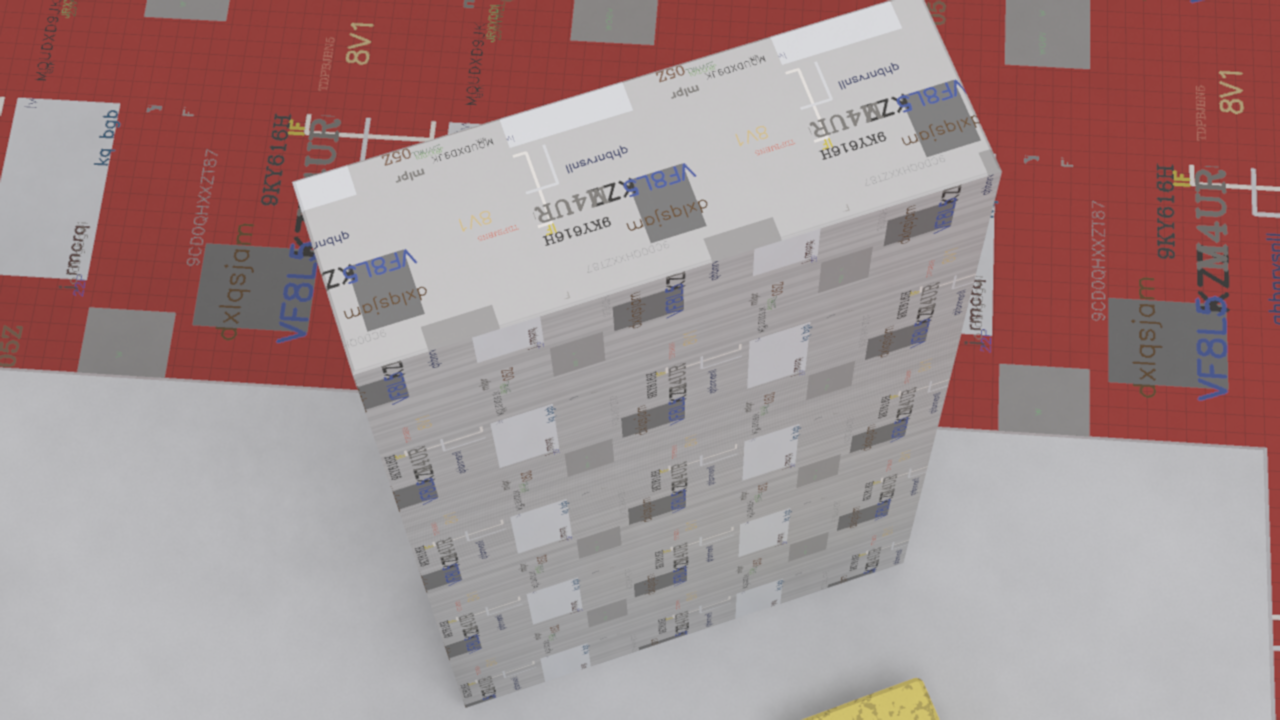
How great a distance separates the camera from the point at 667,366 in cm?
66.2

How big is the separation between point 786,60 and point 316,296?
50.57 inches

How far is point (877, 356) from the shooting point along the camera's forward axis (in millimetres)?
708

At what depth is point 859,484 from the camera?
80.9cm

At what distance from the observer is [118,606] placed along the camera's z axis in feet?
2.99

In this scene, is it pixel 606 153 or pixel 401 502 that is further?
pixel 401 502

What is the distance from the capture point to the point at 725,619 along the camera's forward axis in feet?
2.95

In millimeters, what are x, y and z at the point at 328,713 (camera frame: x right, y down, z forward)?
(-118, 134, 893)

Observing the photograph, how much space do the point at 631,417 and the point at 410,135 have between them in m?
1.28

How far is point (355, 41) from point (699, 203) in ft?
4.60

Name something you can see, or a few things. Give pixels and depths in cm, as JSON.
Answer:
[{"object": "box", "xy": [663, 337], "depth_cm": 64.3}]

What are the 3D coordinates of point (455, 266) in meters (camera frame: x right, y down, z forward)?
(-0.048, -0.024, 0.610)

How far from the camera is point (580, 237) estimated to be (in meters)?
0.61

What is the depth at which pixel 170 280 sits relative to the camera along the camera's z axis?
1.89 m

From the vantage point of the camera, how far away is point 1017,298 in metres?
1.87

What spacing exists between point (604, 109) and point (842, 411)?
6.20 inches

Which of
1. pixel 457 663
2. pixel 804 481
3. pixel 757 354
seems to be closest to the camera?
pixel 757 354

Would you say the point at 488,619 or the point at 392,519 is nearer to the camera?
the point at 488,619
